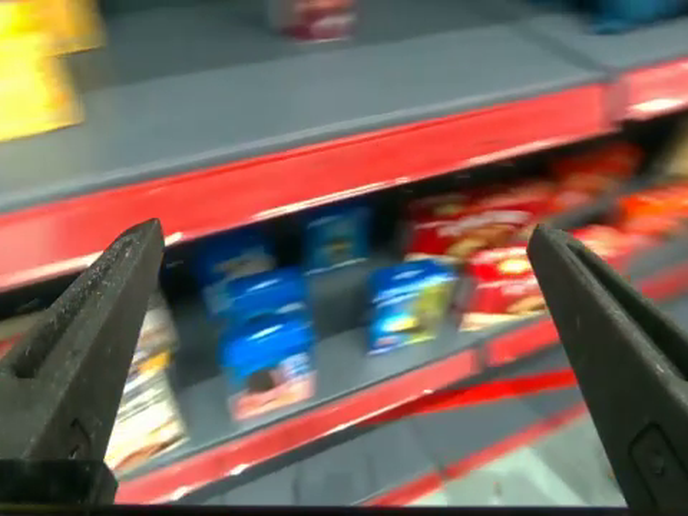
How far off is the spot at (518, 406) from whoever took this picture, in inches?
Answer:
41 inches
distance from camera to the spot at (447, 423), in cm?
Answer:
98 centimeters
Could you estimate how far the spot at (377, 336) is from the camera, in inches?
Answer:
24 inches
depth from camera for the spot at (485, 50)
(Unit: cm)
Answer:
41 centimeters
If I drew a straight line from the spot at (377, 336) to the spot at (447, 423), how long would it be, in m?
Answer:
0.47 meters
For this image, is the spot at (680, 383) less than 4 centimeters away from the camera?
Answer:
no
